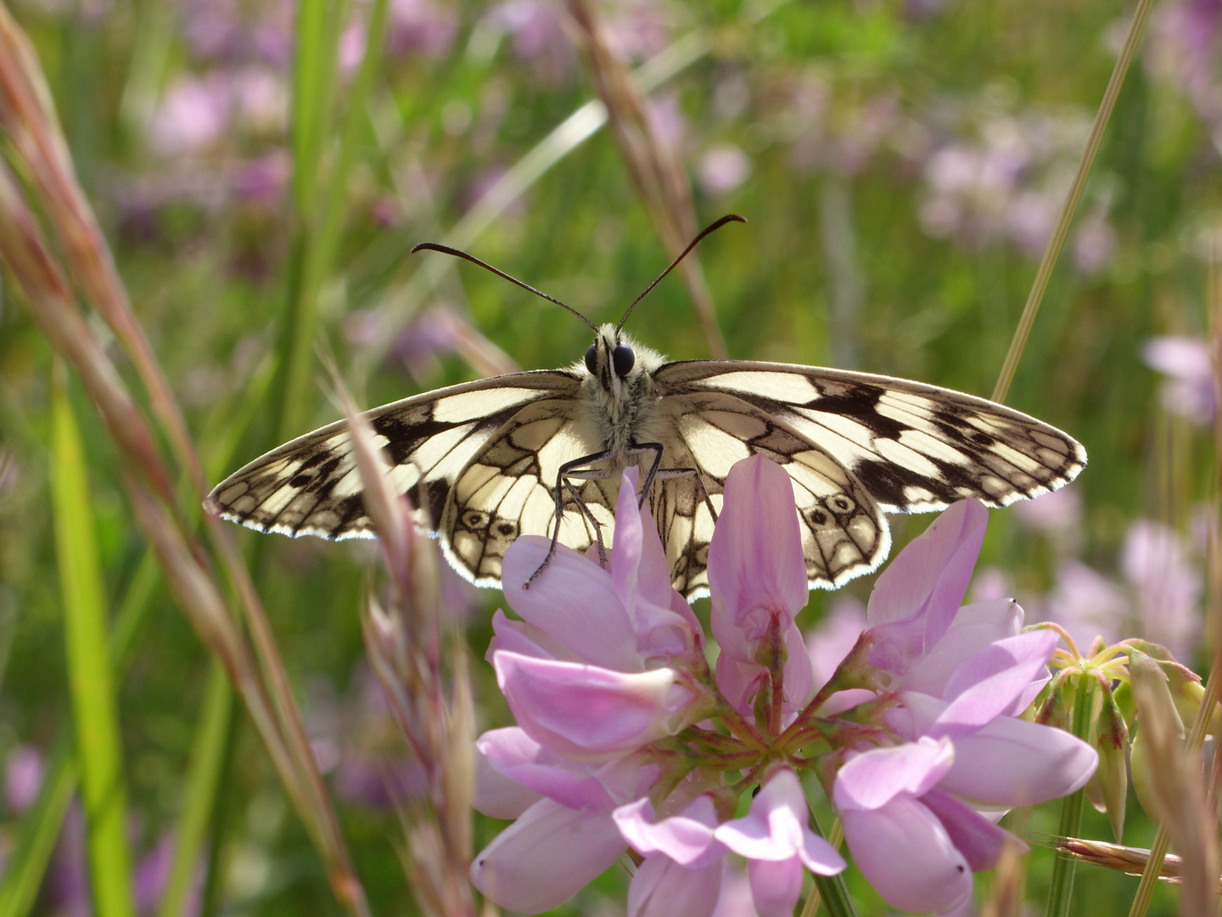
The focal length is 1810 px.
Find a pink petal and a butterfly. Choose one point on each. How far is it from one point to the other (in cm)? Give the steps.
Pink petal: pixel (591, 705), depth ≈ 8.8 cm
Butterfly: pixel (676, 447), depth ≈ 12.2 cm
Difference in the image plane ≈ 1.4 cm
Depth difference = 12.2 - 8.8 = 3.4 cm
Straight-line distance = √(difference in the image plane² + depth difference²) = √(1.4² + 3.4²) = 3.7 cm
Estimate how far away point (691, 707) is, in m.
0.091
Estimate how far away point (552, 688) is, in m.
0.087
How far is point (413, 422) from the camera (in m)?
0.115
